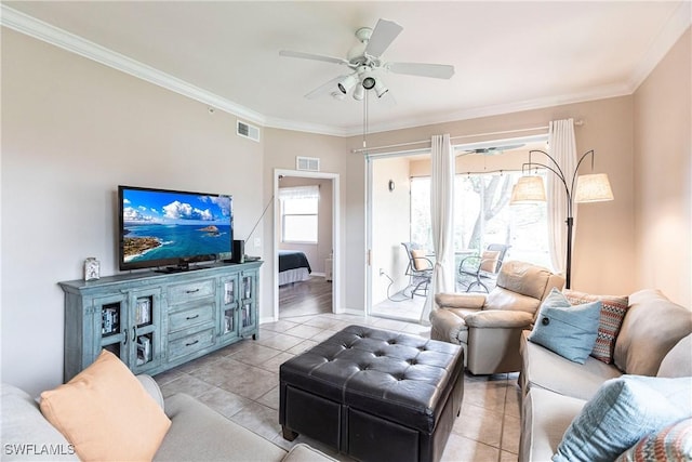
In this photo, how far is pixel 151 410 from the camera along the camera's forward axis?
1283mm

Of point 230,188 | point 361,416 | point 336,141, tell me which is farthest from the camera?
point 336,141

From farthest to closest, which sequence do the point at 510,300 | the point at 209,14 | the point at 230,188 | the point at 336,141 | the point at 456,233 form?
the point at 456,233 → the point at 336,141 → the point at 230,188 → the point at 510,300 → the point at 209,14

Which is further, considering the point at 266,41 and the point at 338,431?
the point at 266,41

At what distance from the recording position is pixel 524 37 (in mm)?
2457

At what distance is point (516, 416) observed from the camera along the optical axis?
90.0 inches

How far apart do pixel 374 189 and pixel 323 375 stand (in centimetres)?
369

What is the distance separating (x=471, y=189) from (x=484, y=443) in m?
4.82

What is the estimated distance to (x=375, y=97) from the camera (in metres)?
3.64

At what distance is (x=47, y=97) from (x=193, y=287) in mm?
1901

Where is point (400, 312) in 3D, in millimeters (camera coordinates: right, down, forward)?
(887, 1317, 4992)

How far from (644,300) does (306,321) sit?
3640 mm

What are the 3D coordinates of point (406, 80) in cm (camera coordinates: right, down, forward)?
(63, -157, 321)

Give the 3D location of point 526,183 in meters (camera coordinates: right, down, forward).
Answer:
(1.78, -0.47, 3.04)

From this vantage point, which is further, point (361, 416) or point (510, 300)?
point (510, 300)

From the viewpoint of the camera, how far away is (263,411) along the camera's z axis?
7.63 ft

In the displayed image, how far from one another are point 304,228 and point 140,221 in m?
5.92

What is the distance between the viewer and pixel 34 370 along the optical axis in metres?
2.31

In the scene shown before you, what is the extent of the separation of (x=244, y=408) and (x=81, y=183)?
2.30 metres

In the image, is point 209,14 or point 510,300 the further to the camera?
point 510,300

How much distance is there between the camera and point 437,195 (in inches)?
167

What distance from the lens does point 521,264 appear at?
3377 mm

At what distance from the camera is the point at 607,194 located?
8.82ft
